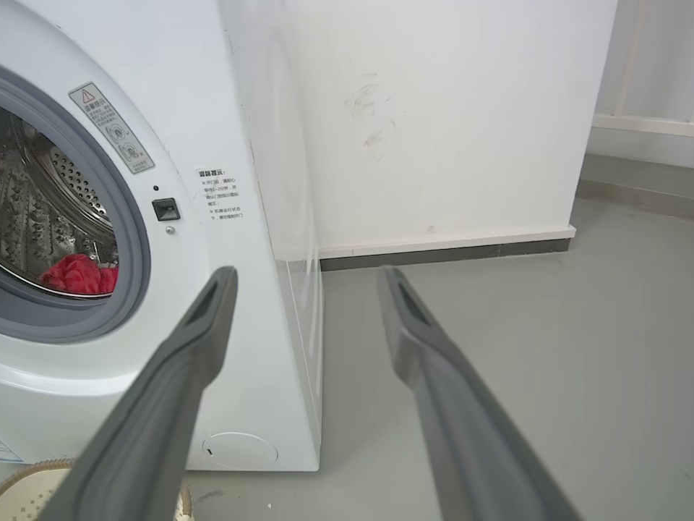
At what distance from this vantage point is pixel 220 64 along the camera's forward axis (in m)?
0.24

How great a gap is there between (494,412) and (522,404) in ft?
2.29

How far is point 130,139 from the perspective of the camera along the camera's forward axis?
286mm

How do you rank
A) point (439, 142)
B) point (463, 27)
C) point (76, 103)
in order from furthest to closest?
1. point (439, 142)
2. point (463, 27)
3. point (76, 103)

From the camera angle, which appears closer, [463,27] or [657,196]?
[463,27]

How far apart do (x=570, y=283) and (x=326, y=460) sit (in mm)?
720

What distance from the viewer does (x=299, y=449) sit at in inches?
20.56

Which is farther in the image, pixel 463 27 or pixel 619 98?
pixel 619 98

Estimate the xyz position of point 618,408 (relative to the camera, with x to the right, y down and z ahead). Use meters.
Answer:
(0.458, 0.251, 0.647)

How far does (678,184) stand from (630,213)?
179mm

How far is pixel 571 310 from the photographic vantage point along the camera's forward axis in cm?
85.3

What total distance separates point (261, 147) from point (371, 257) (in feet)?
2.44

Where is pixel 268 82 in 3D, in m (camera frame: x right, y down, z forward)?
(-0.085, -0.194, 0.375)

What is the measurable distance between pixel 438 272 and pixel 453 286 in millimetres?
69

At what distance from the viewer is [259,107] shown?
0.32 m

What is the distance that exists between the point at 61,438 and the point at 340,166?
0.79m

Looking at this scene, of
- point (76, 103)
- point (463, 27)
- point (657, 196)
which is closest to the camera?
point (76, 103)

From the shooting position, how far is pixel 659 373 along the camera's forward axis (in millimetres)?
697

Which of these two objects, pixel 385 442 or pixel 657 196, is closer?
pixel 385 442

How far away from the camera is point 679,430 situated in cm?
60.5

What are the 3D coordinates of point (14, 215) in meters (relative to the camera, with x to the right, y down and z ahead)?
(-0.608, -0.083, 0.568)

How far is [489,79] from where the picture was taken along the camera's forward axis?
0.81m

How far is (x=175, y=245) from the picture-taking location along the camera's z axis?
0.34 m
